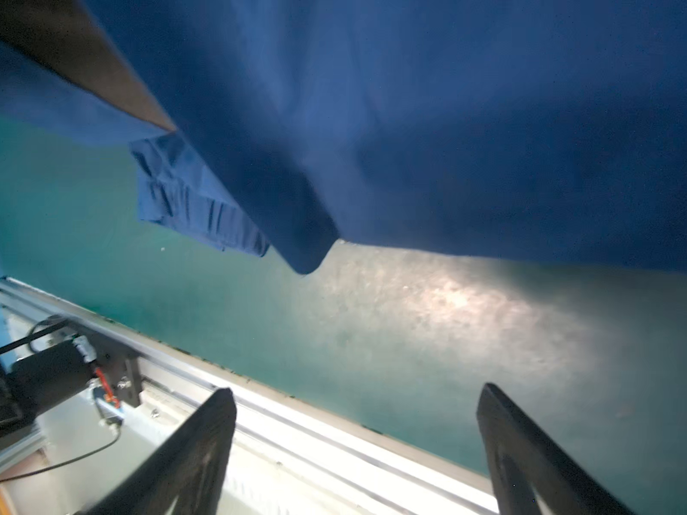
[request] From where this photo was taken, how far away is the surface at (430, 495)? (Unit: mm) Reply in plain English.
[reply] The camera sees the surface at (430, 495) at a depth of 201 millimetres.
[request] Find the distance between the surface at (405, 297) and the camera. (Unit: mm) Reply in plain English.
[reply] The distance from the camera to the surface at (405, 297) is 172 millimetres.
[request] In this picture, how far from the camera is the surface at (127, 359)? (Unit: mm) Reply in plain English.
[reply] The surface at (127, 359) appears at a camera distance of 337 millimetres.
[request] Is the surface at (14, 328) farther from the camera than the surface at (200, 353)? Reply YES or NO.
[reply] YES
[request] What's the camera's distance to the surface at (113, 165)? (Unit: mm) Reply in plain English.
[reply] The surface at (113, 165) sits 273 millimetres from the camera.
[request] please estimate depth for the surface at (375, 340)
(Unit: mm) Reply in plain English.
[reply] As far as I can tell, the surface at (375, 340) is 190 millimetres from the camera.
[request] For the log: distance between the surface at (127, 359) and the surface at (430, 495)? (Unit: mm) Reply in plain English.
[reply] The distance separating the surface at (127, 359) and the surface at (430, 495) is roughly 331 millimetres.
